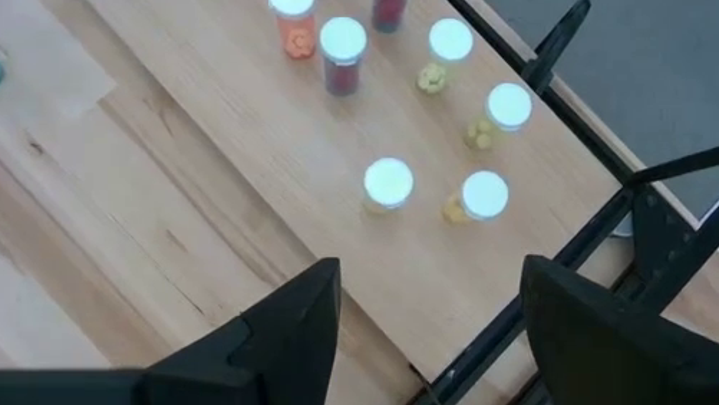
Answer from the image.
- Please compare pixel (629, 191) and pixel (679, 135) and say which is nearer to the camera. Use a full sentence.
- Between pixel (629, 191) and pixel (679, 135), the lens is nearest to pixel (629, 191).
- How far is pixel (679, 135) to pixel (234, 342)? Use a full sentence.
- The direct distance between pixel (679, 135) and pixel (234, 342) works out to 157.5 cm.
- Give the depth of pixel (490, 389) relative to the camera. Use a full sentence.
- The photo places pixel (490, 389) at a depth of 34.0 cm.
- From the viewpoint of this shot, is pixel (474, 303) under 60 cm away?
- Yes.
